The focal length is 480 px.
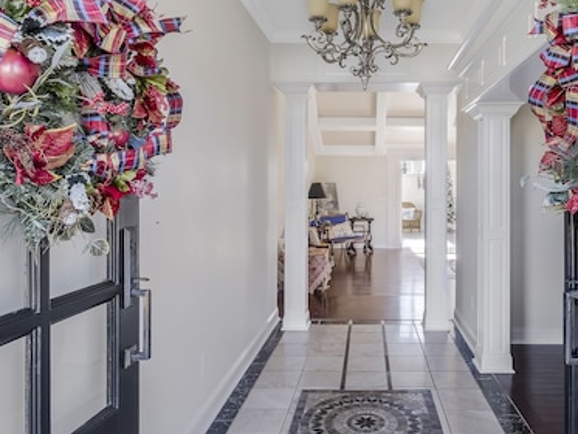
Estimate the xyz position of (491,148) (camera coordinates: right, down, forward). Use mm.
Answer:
(1616, -548, 3579)

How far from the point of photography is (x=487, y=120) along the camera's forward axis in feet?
11.7

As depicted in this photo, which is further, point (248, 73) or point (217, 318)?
point (248, 73)

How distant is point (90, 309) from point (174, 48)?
135cm

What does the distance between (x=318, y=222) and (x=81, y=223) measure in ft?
24.6

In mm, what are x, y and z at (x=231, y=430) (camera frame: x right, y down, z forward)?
(-308, 1226, 2974)

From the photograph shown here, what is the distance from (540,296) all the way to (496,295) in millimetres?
814

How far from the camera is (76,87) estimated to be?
101 centimetres

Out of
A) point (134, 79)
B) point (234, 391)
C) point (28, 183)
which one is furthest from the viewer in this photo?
point (234, 391)

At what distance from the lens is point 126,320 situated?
1488 millimetres

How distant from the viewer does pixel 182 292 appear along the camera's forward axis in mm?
2478

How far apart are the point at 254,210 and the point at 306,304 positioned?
4.41 ft

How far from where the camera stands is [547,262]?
4.11m

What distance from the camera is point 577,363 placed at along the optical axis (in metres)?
1.31

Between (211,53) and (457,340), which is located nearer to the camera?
(211,53)

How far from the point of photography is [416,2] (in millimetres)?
2612

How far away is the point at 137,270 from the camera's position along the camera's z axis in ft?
5.10

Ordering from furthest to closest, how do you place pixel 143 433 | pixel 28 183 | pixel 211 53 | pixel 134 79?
pixel 211 53 → pixel 143 433 → pixel 134 79 → pixel 28 183

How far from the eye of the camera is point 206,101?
272 cm

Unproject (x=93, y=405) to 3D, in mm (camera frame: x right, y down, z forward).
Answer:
(-504, 493, 1413)

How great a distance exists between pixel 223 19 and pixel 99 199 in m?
2.28

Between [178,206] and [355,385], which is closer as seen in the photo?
[178,206]

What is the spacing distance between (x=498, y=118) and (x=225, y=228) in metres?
2.24
